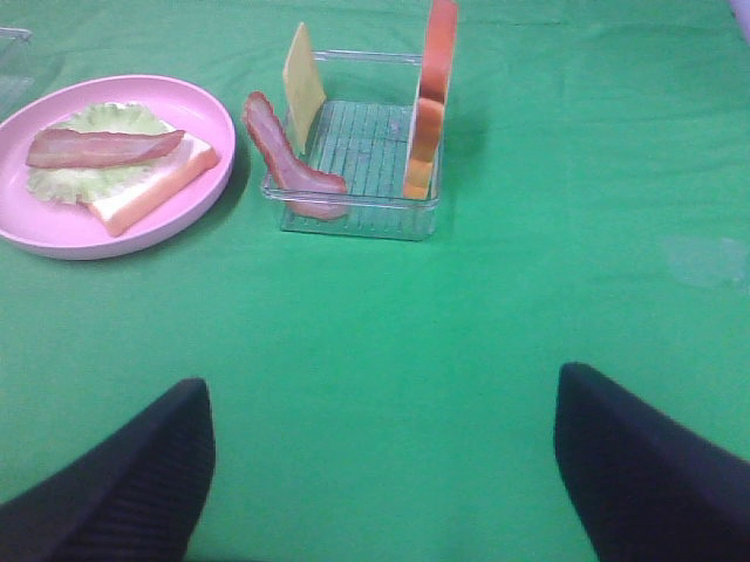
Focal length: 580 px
How far apart are the jaw tips and the strip at pixel (55,149)?
Around 44.6 centimeters, I'd say.
